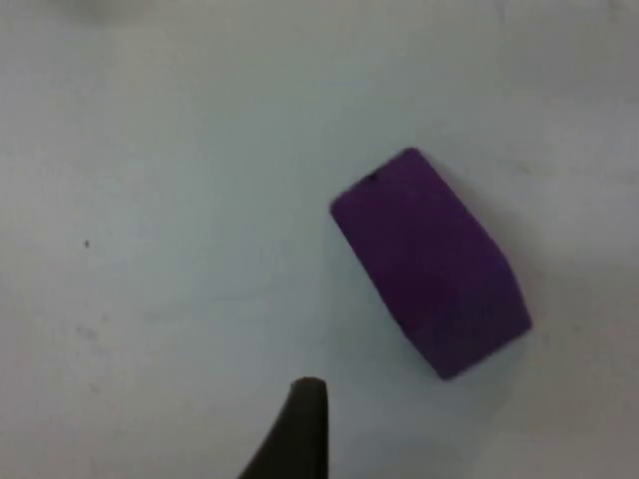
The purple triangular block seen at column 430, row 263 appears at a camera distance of 14.5 cm.
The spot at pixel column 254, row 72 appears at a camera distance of 15.8 cm.
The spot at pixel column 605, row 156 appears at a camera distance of 16.3 cm.
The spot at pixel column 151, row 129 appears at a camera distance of 16.0 cm.
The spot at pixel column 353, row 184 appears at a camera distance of 16.3 cm.
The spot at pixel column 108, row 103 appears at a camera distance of 15.8 cm.
